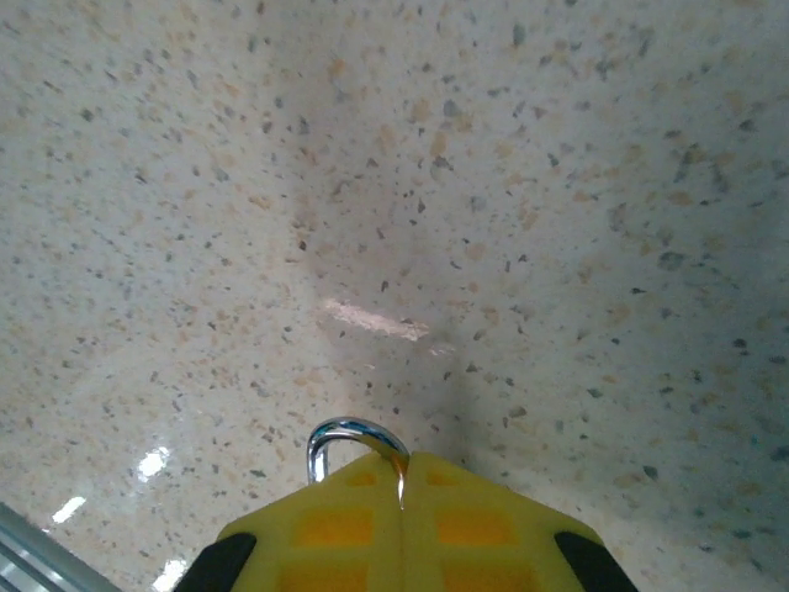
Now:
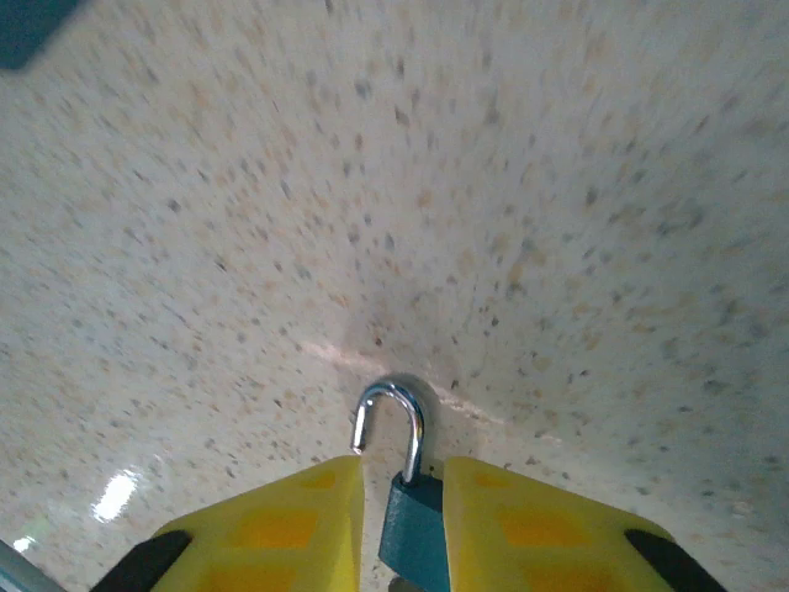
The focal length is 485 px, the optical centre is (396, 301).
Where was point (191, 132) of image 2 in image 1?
[92, 25]
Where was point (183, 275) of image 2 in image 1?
[106, 194]
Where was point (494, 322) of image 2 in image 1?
[421, 208]
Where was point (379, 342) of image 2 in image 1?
[303, 246]
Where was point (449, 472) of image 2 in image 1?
on the gripper
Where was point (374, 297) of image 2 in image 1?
[293, 194]
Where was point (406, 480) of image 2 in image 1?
moved
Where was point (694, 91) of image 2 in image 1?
out of view
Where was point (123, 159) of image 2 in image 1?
[32, 68]
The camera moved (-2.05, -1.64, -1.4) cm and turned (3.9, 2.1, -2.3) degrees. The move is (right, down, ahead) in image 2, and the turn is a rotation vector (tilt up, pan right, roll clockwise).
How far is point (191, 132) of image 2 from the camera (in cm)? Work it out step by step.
Match in image 1: (92, 25)
Lens distortion: small
With the camera's turn undone = (92, 25) rotated by (-3.9, -2.1, 2.3) degrees = (89, 49)
Parallax in x = 89 - 191 = -102 px
Pixels from centre = 89 - 396 = -307 px
Depth = (focal length * move right - pixels from centre * move ahead) / parallax = (485 * (-2.05) - (-307) * (-1.4)) / (-102) = (-994.25 - 429.8) / (-102) = -1424.05 / (-102) = 14.0 cm
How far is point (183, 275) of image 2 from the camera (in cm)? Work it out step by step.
Match in image 1: (106, 194)
Lens distortion: small
With the camera's turn undone = (106, 194) rotated by (-3.9, -2.1, 2.3) degrees = (89, 214)
Parallax in x = 89 - 183 = -94 px
Pixels from centre = 89 - 396 = -307 px
Depth = (focal length * move right - pixels from centre * move ahead) / parallax = (485 * (-2.05) - (-307) * (-1.4)) / (-94) = (-994.25 - 429.8) / (-94) = -1424.05 / (-94) = 15.1 cm
